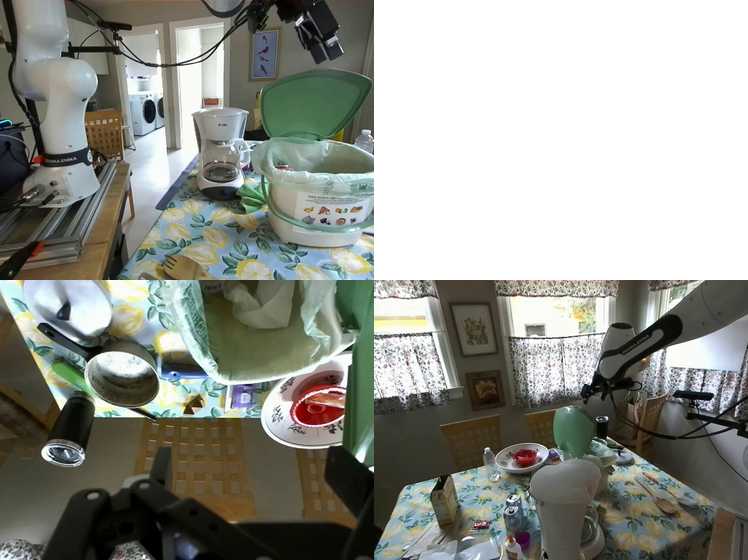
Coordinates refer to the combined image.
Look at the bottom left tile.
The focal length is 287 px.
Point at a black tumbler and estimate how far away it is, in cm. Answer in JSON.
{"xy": [71, 426], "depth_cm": 66.4}
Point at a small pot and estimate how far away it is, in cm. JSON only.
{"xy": [122, 374], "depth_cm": 69.1}
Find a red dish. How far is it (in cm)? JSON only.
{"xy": [312, 415], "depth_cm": 74.2}
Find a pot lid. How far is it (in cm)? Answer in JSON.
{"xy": [74, 306], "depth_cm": 53.4}
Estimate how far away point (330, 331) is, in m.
0.342
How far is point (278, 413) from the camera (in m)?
0.751
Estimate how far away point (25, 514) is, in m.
1.428
